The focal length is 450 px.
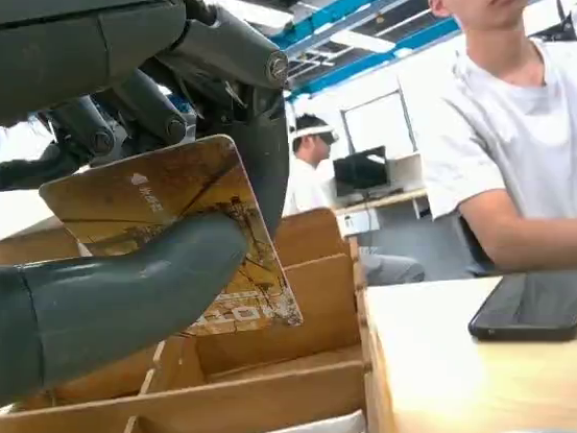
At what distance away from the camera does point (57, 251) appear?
995 millimetres

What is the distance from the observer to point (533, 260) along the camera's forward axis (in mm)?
629

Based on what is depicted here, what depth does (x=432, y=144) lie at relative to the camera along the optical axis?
31.75 inches

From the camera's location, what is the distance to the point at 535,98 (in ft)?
2.66

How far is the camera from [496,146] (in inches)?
31.23

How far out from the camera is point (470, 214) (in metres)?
0.73
